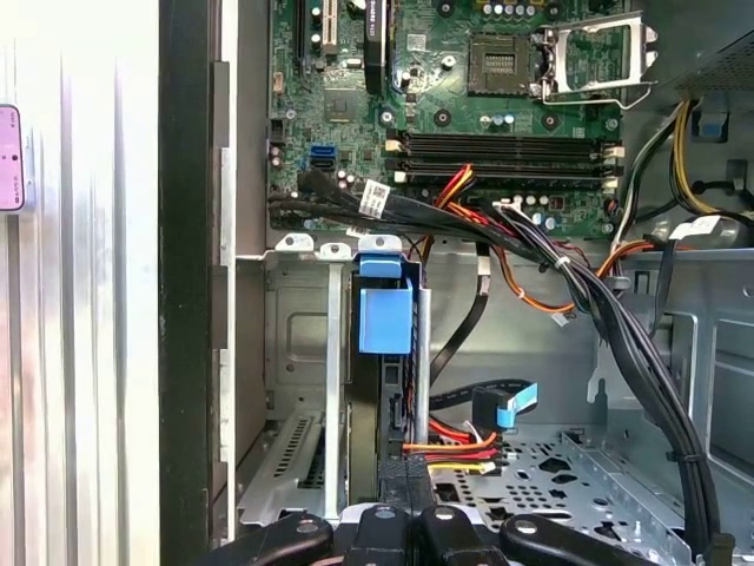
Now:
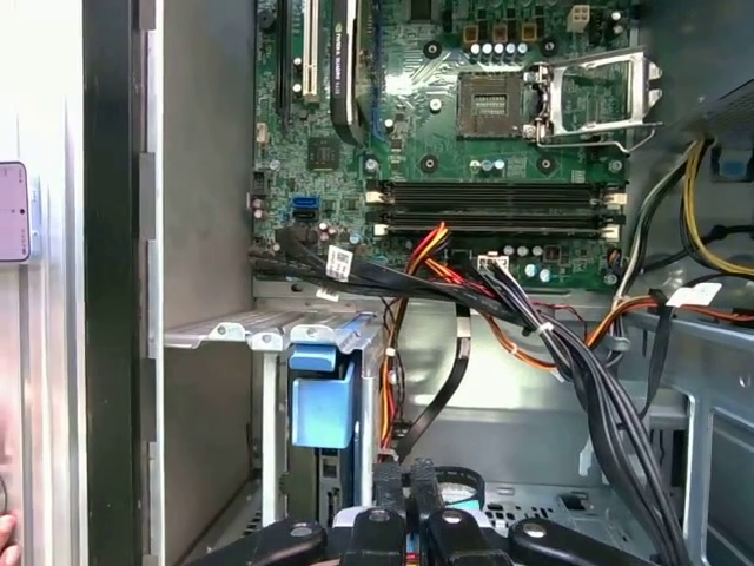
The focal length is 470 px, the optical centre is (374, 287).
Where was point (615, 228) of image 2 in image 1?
[615, 178]
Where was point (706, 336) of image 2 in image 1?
[713, 257]
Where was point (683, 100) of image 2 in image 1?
[678, 60]
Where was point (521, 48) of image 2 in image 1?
[529, 11]
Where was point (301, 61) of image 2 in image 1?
[319, 12]
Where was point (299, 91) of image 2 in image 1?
[318, 41]
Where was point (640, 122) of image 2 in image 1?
[637, 81]
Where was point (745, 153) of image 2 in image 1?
[721, 116]
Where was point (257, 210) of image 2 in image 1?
[275, 158]
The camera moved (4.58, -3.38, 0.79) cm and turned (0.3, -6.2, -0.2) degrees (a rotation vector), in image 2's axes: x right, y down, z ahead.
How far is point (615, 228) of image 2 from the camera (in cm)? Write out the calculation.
Match in image 1: (615, 178)
Lens distortion: small
Corrected for the turn = (615, 178) rotated by (-0.3, 6.2, 0.2) degrees = (683, 175)
Shift in x = 683 − 615 = 68 px
Pixels from centre = 683 − 374 = 309 px
Depth = (focal length × move right − pixels from centre × move ahead) ÷ shift = (470 × 4.58 − 309 × 0.79) ÷ 68 = (2152.6 − 244.11) ÷ 68 = 1908.49 ÷ 68 = 28.1 cm
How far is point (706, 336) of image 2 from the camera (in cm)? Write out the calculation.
Match in image 1: (713, 257)
Lens distortion: small
Corrected for the turn = (713, 257) rotated by (-0.3, 6.2, 0.2) degrees = (797, 258)
Shift in x = 797 − 706 = 91 px
Pixels from centre = 797 − 374 = 423 px
Depth = (focal length × move right − pixels from centre × move ahead) ÷ shift = (470 × 4.58 − 423 × 0.79) ÷ 91 = (2152.6 − 334.17) ÷ 91 = 1818.43 ÷ 91 = 20.0 cm
